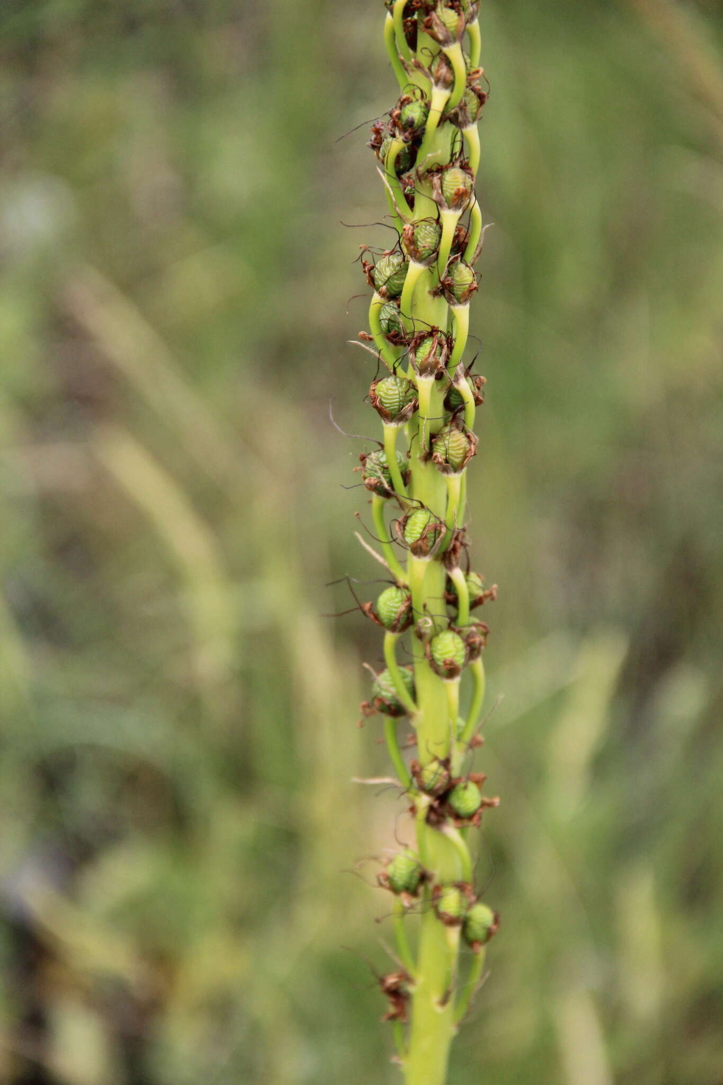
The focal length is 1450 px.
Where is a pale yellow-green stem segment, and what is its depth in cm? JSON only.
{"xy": [438, 547], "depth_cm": 26.9}
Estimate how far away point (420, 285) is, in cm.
25.8
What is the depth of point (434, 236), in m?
0.253
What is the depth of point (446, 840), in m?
0.287
